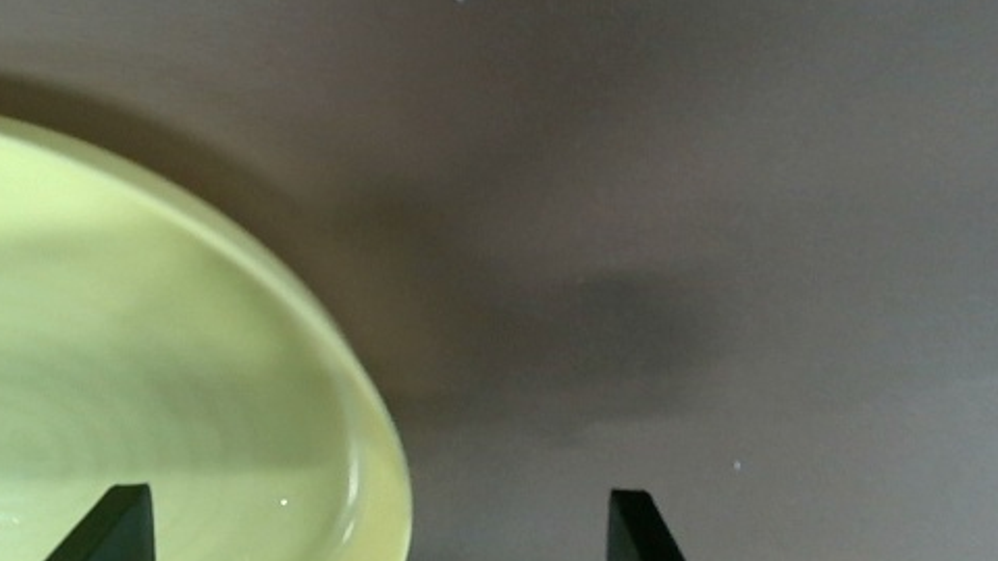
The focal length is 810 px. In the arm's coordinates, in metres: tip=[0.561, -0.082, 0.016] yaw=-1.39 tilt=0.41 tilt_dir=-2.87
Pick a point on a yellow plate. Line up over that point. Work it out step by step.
Yellow plate: pixel (23, 327)
Spot straight below the gripper: (389, 473)
Error right in the picture ≈ -0.069 m
Error up in the picture ≈ 0.037 m
Picture right, in the arm's axes = (cos(yaw), sin(yaw)) = (cos(-1.39), sin(-1.39)) = (0.180, -0.984)
Picture up, in the arm's axes = (-sin(yaw), cos(yaw)) = (0.984, 0.180)
Move = error right × picture right + error up × picture up = -0.069 × (0.180, -0.984) + 0.037 × (0.984, 0.180) = (0.024, 0.075) m
New position = tip + move = (0.561, -0.082) + (0.024, 0.075) = (0.585, -0.007) m
Distance to move = √(0.024² + 0.075²) = 0.079 m
Lined up to begin with (within 0.02 m)? 0.079 ≥ 0.02, so no
